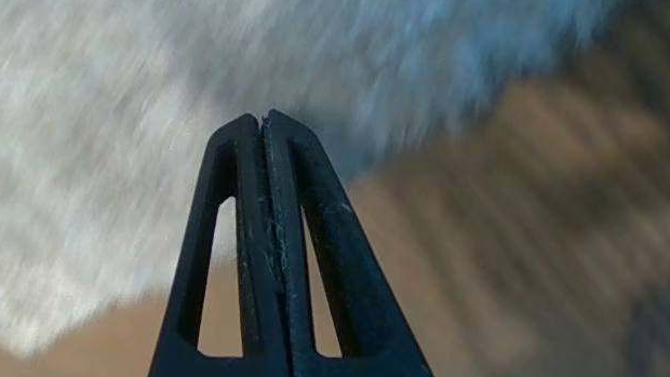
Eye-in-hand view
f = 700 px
**Which one is closer to the lens, the point at (469, 149) or the point at (554, 57), in this image?**
the point at (554, 57)

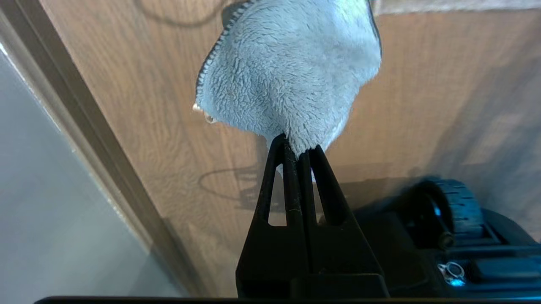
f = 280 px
**Which one is closer to the lens, the point at (155, 23) or the point at (472, 251), in this image?**
the point at (155, 23)

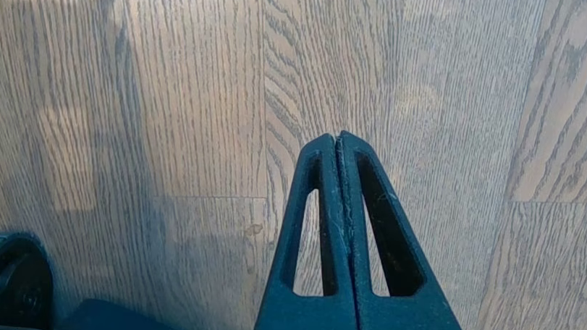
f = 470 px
**Which one is closer to the lens, the point at (100, 252) or the point at (495, 17), in this image?**
the point at (495, 17)

